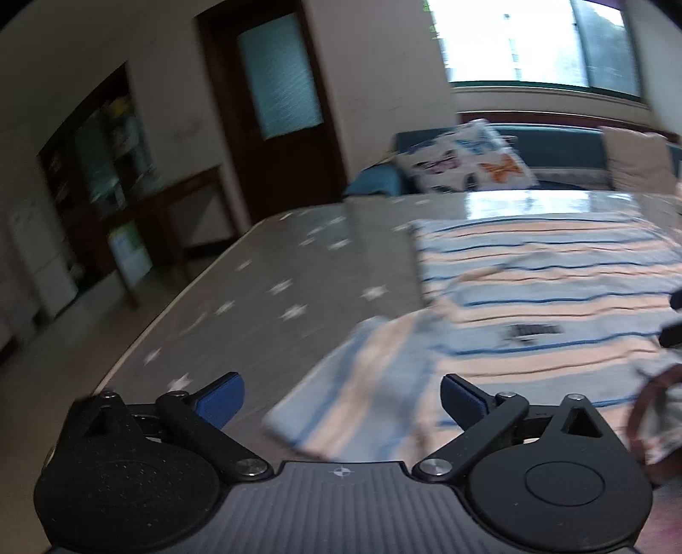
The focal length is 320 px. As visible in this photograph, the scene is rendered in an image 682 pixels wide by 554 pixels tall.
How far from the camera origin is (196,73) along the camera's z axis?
1746 mm

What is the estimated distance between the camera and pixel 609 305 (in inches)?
8.22

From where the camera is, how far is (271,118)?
7.115 ft

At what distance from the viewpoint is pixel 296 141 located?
6.850 feet

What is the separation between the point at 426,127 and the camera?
171.9cm

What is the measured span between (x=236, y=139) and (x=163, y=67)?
3.220ft

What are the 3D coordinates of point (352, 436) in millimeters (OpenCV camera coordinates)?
(7, 82, 176)

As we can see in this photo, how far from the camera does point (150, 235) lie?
2675 millimetres

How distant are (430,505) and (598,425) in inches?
2.29

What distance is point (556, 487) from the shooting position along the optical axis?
45 millimetres

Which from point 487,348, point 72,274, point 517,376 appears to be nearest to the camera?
point 517,376

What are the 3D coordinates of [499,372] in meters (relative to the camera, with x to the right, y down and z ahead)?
(0.106, 0.049, 0.189)

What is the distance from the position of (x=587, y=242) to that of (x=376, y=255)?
0.28 metres

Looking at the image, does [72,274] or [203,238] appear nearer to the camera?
[203,238]

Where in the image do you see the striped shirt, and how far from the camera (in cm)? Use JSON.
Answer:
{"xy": [532, 298], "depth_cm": 24.8}

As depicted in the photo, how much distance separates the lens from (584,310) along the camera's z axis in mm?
214

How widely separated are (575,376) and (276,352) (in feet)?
0.77

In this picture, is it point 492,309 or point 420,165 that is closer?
point 492,309

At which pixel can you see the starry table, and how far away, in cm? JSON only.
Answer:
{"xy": [277, 276], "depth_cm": 38.9}
